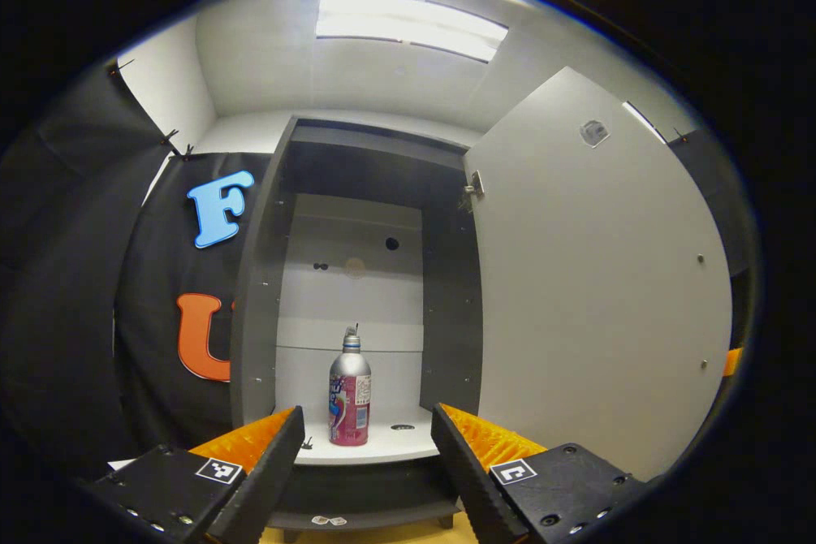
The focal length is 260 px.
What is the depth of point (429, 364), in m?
0.535
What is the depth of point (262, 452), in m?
0.088
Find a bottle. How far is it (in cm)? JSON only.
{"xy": [350, 395], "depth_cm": 32.1}
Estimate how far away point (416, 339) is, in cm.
57.7
